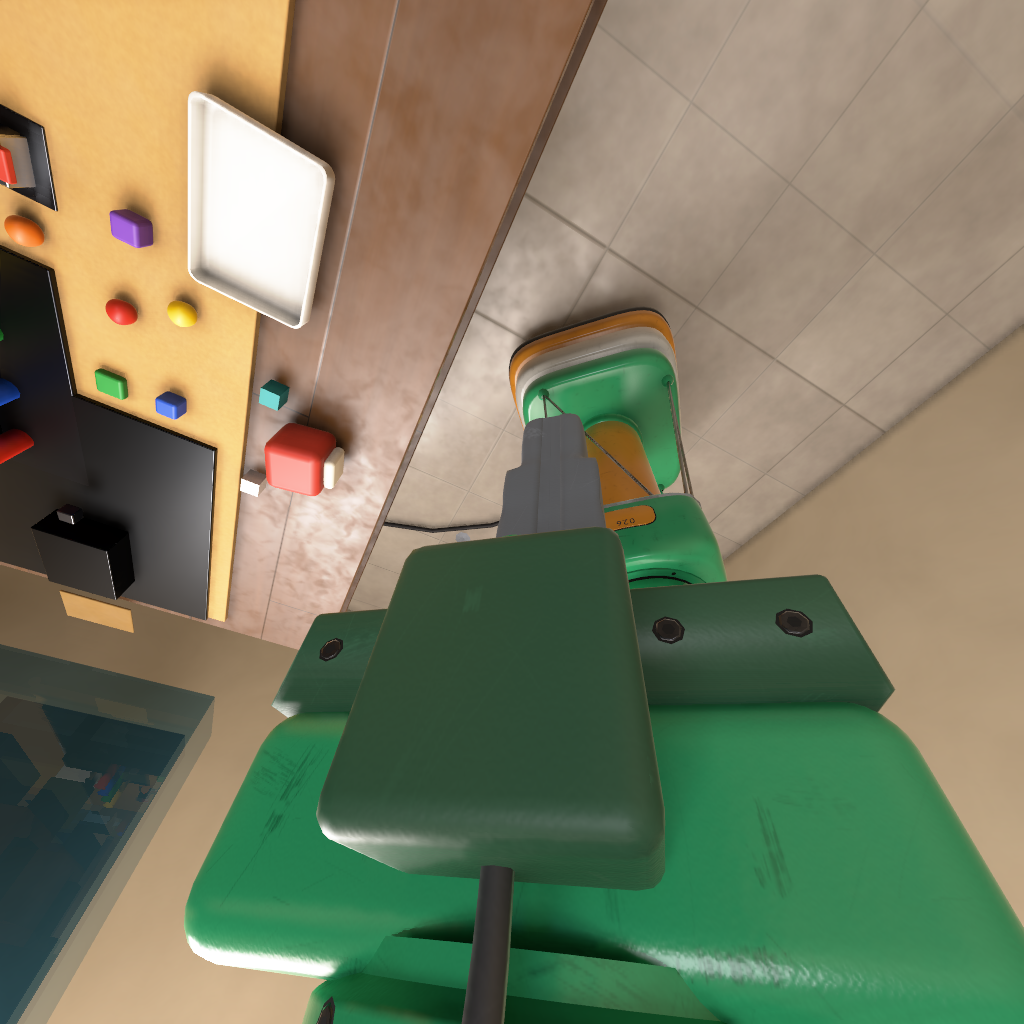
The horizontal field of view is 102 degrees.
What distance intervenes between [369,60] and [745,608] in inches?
19.24

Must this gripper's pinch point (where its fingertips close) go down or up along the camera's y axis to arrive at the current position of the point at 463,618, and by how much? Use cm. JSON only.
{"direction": "down", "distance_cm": 3.7}

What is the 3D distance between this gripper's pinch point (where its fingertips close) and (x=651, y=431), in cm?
98.6

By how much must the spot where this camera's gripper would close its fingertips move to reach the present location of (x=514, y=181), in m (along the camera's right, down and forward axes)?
(-0.015, -0.278, 0.223)

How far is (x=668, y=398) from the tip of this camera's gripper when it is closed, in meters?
0.956

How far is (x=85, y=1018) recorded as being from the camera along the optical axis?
104.4 cm

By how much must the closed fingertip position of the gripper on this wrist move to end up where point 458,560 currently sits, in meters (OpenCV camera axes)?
(-0.025, 0.031, -0.099)

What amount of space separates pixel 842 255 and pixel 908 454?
0.640 metres

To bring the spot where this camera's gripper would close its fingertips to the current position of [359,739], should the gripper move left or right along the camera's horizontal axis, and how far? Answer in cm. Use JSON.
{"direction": "left", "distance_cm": 3.3}

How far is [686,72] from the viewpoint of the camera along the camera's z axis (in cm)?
86.1

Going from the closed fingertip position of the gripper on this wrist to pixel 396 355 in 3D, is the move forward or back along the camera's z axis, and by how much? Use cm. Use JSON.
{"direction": "forward", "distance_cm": 33.0}

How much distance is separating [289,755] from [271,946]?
21mm

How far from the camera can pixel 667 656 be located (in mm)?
62

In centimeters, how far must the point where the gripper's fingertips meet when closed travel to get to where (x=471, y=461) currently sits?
136.8

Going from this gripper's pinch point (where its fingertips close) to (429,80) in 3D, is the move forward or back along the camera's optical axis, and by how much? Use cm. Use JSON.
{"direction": "forward", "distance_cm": 18.4}

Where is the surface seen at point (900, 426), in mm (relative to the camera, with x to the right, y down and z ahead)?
(1237, -272, 1318)

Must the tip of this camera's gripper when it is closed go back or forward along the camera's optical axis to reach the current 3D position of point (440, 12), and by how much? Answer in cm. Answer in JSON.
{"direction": "forward", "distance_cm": 16.0}

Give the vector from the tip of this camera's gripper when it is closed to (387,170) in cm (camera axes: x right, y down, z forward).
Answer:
(-13.1, -28.7, 22.2)

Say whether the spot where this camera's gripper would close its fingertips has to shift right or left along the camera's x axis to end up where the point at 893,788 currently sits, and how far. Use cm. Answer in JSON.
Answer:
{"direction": "right", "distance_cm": 2.4}

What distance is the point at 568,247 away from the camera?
1.069 metres
